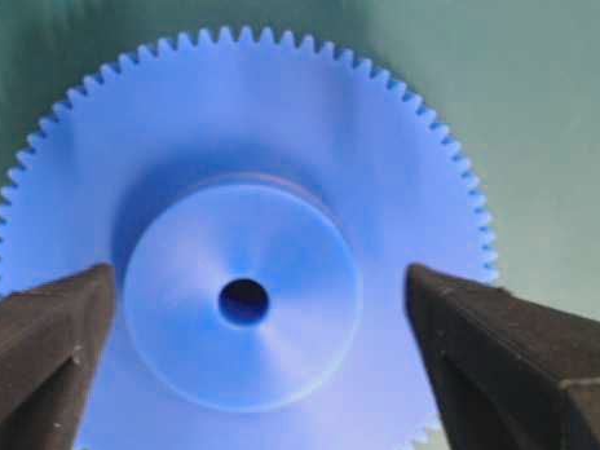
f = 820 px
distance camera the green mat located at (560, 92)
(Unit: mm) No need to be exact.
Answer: 211 millimeters
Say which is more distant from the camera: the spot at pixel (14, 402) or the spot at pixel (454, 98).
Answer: the spot at pixel (454, 98)
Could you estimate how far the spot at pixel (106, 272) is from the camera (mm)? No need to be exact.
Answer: 157 millimeters
